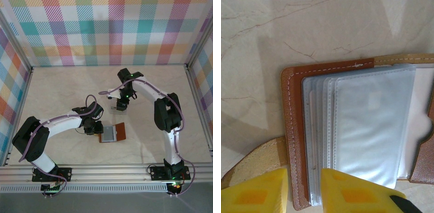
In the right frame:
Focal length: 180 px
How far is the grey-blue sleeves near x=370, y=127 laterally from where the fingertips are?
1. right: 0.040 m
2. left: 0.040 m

1

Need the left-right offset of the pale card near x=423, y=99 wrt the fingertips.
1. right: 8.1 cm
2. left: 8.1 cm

1

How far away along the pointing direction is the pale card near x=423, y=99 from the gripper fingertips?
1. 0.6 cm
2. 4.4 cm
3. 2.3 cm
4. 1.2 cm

2

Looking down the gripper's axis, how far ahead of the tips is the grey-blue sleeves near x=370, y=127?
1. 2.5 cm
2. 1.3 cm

1

